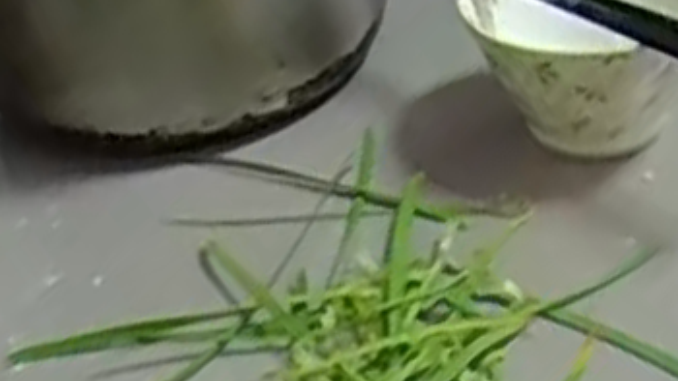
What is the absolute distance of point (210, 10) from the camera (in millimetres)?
647

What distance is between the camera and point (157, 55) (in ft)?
2.14

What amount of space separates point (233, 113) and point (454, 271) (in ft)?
0.52

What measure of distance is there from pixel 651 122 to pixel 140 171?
10.01 inches

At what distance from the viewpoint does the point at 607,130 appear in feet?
1.96

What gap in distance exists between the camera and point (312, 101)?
0.68 m

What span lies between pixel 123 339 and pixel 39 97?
0.16 metres

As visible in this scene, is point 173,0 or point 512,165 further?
point 512,165

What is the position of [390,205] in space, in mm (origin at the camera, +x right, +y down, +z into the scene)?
(24, 7, 605)

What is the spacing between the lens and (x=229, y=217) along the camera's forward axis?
63.4 cm

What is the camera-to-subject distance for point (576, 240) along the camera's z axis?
0.58 meters

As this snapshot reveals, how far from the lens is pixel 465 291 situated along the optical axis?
545mm

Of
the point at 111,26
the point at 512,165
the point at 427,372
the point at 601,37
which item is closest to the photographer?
the point at 427,372

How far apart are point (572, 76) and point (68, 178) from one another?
0.890ft

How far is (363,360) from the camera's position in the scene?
527 mm

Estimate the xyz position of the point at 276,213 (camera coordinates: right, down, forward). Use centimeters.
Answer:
(-2.9, 1.1, 62.6)

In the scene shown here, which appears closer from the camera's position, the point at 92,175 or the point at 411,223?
the point at 411,223

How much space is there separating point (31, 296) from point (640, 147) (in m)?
0.29

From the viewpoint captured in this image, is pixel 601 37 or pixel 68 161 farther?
pixel 68 161

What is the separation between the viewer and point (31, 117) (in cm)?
67.4

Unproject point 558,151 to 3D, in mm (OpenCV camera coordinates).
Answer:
(107, -19, 621)

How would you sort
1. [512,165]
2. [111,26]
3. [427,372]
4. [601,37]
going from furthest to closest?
[512,165], [111,26], [601,37], [427,372]
